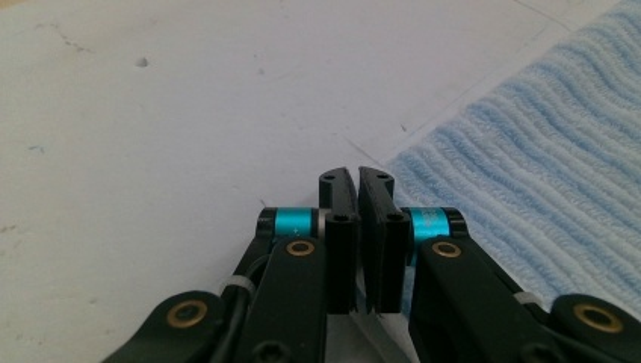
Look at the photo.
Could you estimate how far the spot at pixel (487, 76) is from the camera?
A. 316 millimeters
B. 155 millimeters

B

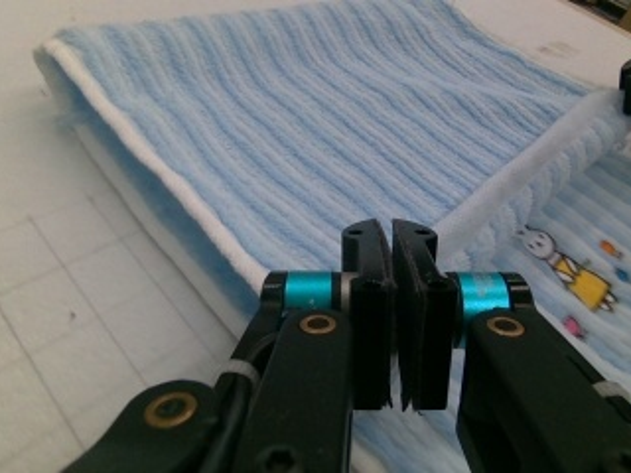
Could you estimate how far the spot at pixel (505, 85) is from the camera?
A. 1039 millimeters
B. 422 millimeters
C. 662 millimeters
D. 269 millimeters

D

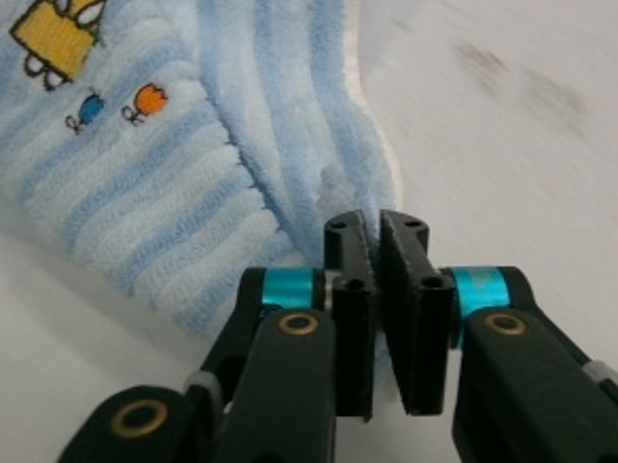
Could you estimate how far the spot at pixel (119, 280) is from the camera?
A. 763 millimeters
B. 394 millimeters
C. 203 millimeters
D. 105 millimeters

D

